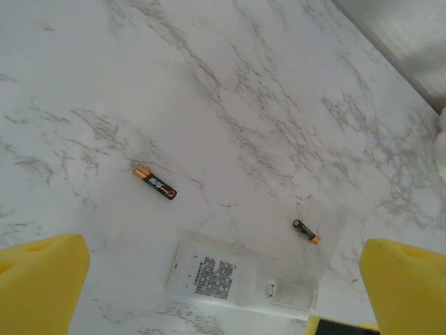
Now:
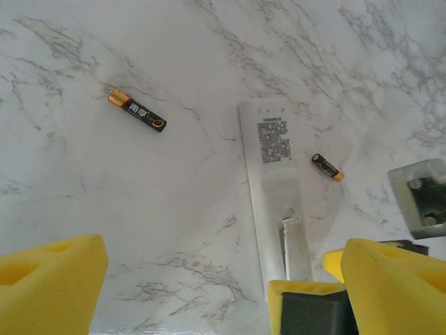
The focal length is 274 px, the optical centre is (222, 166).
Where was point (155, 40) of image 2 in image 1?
[173, 125]
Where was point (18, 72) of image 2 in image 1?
[68, 150]
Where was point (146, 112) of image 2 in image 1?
[162, 184]
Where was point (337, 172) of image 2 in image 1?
[314, 235]
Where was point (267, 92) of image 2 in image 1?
[259, 167]
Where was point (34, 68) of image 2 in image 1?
[80, 147]
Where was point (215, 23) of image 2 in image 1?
[221, 111]
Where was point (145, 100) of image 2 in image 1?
[161, 173]
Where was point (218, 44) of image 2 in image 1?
[222, 128]
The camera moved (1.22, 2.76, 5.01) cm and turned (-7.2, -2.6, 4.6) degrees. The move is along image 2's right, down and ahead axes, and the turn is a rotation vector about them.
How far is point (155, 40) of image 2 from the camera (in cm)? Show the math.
In image 1: (173, 125)
Lens distortion: small
Without the rotation = (173, 125) rotated by (7.2, 2.6, -4.6) degrees = (180, 93)
Parallax in y = 93 − 40 = 53 px
Pixels from centre = 93 − 166 = -73 px
Depth = (focal length × move down − pixels from centre × move ahead) ÷ parallax = (274 × 2.76 − (-73) × 5.01) ÷ 53 = (756.24 − (-365.73)) ÷ 53 = 1121.97 ÷ 53 = 21.2 cm
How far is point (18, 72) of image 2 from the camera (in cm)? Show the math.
In image 1: (68, 150)
Lens distortion: small
Without the rotation = (68, 150) rotated by (7.2, 2.6, -4.6) degrees = (80, 128)
Parallax in x = 80 − 18 = 62 px
Pixels from centre = 80 − 222 = -142 px
Depth = (focal length × move right − pixels from centre × move ahead) ÷ parallax = (274 × 1.22 − (-142) × 5.01) ÷ 62 = (334.28 − (-711.42)) ÷ 62 = 1045.7 ÷ 62 = 16.9 cm
